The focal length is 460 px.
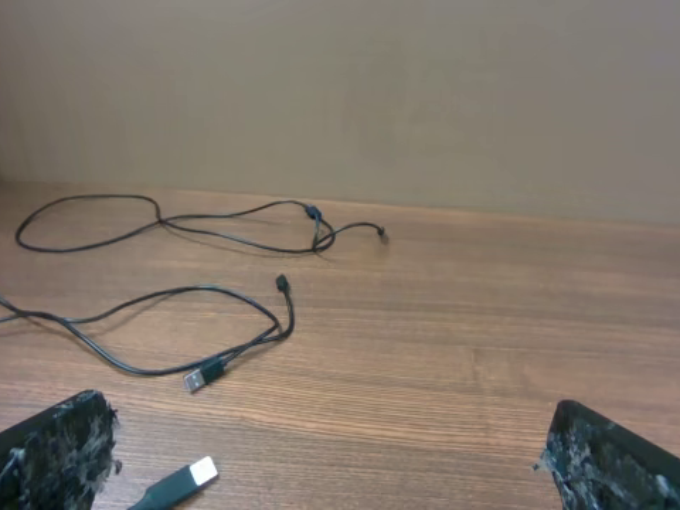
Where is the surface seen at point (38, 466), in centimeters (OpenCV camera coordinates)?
(-4.8, 3.4, 7.2)

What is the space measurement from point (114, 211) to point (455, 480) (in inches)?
19.38

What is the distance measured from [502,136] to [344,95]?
0.657 feet

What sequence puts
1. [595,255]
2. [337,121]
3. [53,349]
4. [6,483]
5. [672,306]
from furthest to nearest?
[337,121] > [595,255] > [672,306] > [53,349] > [6,483]

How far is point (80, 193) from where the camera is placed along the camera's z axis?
1.989 ft

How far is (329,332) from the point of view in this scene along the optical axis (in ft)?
1.258

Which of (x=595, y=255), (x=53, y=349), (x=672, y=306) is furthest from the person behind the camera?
(x=595, y=255)

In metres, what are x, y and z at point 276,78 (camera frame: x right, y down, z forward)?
(-0.077, -0.215, 0.557)

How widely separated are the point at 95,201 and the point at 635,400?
61.4cm

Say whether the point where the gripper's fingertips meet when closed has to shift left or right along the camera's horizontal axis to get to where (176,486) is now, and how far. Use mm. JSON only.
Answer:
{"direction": "left", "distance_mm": 91}

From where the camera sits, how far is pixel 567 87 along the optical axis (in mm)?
532

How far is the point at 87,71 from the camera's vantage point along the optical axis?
57.2cm

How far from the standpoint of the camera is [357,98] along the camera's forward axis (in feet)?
1.839

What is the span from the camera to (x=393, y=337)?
38.2 cm

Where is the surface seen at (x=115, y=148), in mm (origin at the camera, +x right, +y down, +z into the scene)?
(-305, -145, 619)

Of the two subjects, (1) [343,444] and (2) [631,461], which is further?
(1) [343,444]

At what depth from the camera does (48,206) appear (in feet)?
1.862

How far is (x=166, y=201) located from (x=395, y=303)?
0.347 meters

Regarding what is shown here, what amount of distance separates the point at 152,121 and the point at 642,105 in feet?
1.976

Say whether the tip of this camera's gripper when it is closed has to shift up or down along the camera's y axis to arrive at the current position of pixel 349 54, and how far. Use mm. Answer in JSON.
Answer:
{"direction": "up", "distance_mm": 269}

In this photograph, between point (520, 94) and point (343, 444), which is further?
point (520, 94)

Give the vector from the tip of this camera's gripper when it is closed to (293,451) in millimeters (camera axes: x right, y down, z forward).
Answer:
(-27, 88, 188)

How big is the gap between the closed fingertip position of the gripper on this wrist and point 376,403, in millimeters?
237

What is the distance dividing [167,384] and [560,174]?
516 millimetres

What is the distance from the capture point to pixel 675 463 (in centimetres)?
6.7

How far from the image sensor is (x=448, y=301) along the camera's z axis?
0.431m

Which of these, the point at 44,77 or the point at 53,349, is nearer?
the point at 53,349
